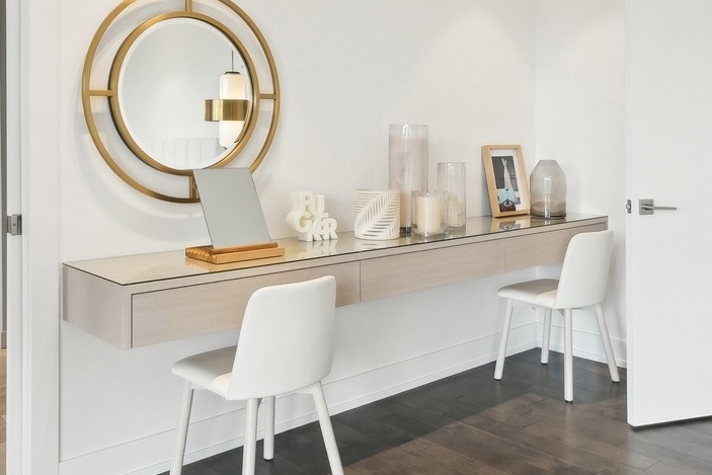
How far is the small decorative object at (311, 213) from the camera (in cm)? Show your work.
Edge pixels: (285, 219), (335, 219)
Physical span ≈ 21.0 cm
Apparent span = 335 − 285 = 50 px
Focal length ≈ 670 px
Depth = focal length × physical span ÷ apparent span = 670 × 21.0 ÷ 50 = 281.4 cm
